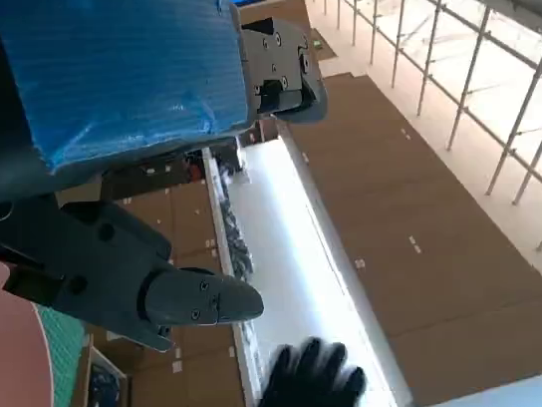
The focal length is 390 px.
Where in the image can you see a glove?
(306, 395)

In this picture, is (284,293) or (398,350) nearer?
(398,350)

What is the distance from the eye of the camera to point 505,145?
275.8 cm

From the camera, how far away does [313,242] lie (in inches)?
88.88

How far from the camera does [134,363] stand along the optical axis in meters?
1.609

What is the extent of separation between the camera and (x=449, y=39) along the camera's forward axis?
341.7 cm

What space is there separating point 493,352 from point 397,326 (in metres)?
0.341

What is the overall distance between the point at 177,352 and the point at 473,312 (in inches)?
47.86

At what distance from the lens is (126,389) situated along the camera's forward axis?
4.961 feet

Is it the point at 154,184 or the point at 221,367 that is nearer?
the point at 221,367

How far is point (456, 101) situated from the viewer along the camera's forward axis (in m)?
3.160

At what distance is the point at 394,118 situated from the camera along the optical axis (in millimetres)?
2543

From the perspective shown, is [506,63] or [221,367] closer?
[221,367]

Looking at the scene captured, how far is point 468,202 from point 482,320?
0.652 metres

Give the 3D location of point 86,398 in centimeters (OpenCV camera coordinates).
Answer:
(-63.1, 66.5, 128.2)

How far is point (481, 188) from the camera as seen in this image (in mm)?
2646

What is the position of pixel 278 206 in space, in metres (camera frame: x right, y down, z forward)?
(0.046, 0.024, 2.514)

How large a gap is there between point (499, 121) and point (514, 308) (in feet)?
6.197
